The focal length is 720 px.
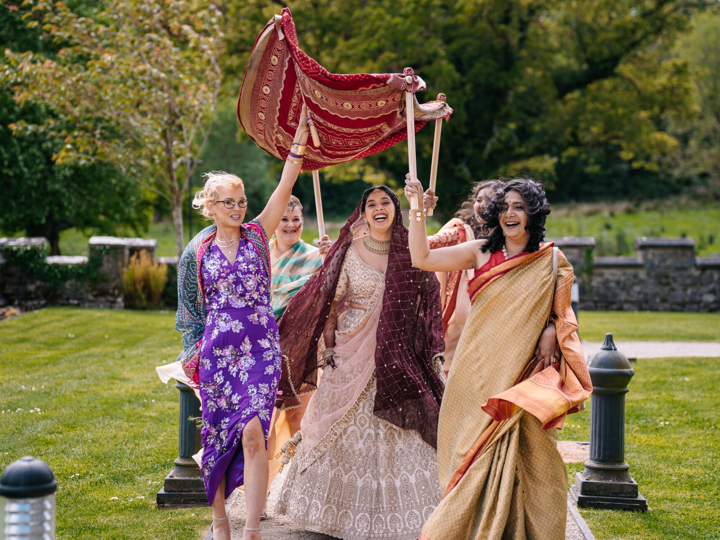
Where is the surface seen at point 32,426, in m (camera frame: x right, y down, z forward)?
(-3.12, 1.49, 6.85)

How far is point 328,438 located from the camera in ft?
15.0

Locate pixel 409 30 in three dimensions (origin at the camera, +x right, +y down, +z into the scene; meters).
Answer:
(1.37, -6.64, 19.96)

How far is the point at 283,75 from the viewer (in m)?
4.52

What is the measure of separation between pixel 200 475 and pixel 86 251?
23.1m

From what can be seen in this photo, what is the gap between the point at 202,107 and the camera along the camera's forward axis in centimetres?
1367

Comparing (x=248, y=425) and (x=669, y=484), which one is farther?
(x=669, y=484)

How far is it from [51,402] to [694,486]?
6298 millimetres

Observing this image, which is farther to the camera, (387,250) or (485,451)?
(387,250)

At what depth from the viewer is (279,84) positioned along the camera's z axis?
15.0 feet

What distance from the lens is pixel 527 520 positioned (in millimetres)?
3561

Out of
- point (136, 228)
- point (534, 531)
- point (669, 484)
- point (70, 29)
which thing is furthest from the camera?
point (136, 228)

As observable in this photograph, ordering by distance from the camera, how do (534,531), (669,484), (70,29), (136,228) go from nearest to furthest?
(534,531)
(669,484)
(70,29)
(136,228)

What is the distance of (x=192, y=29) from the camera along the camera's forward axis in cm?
1514

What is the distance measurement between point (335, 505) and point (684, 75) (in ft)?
75.2

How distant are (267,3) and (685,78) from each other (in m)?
13.5

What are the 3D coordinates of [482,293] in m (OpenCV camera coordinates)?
(0.66, 0.13, 3.88)

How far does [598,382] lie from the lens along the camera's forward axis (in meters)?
4.94

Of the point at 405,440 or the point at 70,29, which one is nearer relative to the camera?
the point at 405,440

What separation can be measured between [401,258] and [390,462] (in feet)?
4.24

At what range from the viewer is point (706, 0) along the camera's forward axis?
73.2 ft

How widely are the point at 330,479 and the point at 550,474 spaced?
1475 millimetres

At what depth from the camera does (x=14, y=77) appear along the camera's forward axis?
44.1 feet
